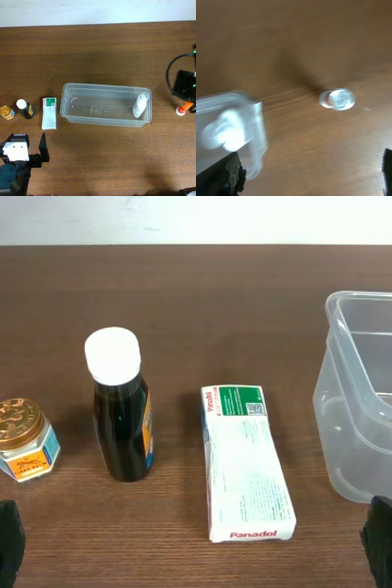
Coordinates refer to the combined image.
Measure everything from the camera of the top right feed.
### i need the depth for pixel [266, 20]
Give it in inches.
It's about 14.4 in away.

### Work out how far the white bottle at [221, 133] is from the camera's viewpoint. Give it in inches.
It's 9.6 in away.

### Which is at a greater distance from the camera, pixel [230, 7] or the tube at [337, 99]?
That would be pixel [230, 7].

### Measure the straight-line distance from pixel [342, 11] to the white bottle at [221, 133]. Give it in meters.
I'd say 0.318 m.

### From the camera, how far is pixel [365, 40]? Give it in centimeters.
The camera is 34.7 cm from pixel [365, 40].

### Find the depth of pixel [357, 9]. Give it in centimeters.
I'd estimate 35.0 cm.

